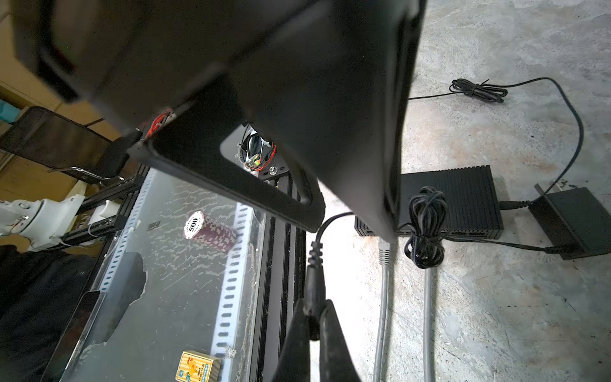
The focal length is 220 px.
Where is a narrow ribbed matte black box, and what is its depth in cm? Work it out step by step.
Location: (465, 185)
Endpoints: (450, 234), (453, 169)
Span in the image = √((453 - 450)² + (234 - 169)²) = 65 px
Physical span ≈ 6.7 cm
Depth = focal length × physical span / span in the image = 220 × 6.7 / 65 = 22.7 cm
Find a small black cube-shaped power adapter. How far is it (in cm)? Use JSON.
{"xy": [563, 220], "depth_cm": 17.9}
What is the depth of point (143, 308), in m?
0.388
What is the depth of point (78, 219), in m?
0.690
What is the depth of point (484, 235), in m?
0.214
